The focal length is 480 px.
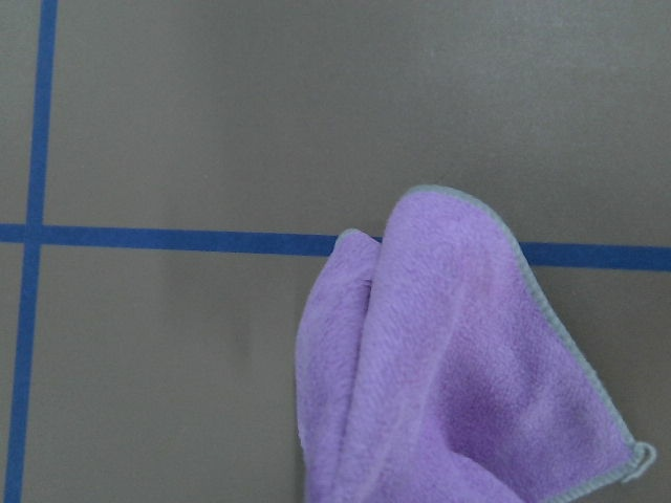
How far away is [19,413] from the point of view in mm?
245

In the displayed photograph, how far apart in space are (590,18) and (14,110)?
0.282 m

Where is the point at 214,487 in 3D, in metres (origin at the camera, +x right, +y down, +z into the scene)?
(-0.057, 0.110, 0.224)

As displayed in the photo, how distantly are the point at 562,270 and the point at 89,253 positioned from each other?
221 millimetres

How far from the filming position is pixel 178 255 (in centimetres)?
23.3

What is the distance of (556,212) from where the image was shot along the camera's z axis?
0.666 ft

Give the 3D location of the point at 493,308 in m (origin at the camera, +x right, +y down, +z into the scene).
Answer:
(0.061, 0.023, 0.189)

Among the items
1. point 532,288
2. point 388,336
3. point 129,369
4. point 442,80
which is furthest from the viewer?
point 129,369

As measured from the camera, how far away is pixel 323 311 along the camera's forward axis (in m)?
0.182

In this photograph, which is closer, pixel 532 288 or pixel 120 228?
pixel 532 288

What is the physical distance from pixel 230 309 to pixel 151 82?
0.391 feet

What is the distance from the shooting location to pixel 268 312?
0.223 metres

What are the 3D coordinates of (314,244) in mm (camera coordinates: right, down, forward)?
(-10, -2, 221)

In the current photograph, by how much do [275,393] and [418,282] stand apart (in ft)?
0.310

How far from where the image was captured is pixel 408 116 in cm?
21.6

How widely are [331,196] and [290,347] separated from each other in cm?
7.1

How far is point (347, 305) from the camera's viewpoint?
0.179 metres

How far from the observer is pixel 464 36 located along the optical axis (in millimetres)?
213

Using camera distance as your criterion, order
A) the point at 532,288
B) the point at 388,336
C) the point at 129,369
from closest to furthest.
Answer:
the point at 388,336
the point at 532,288
the point at 129,369

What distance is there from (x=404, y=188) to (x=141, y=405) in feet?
0.529

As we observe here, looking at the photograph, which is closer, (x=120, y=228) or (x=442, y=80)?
(x=442, y=80)

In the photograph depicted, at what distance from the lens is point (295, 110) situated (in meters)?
0.225

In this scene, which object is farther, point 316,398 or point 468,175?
point 468,175
